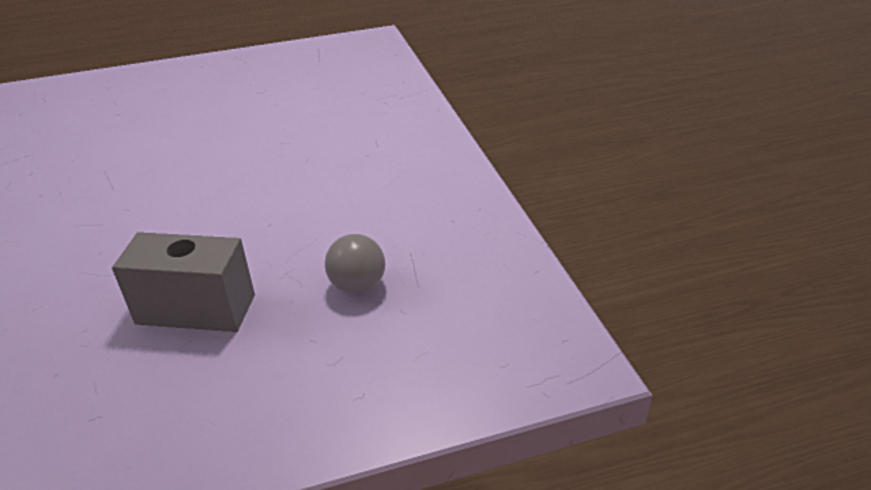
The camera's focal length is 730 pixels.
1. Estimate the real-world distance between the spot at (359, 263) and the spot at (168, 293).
About 11.8 cm.
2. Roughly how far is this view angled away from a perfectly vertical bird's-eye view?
About 51°.
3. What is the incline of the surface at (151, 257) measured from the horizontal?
About 0°.
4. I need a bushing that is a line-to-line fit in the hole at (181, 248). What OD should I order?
About 1.8 cm.
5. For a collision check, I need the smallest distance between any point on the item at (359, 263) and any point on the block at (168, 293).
About 4.9 cm.
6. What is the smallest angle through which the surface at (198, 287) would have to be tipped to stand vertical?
About 0°.
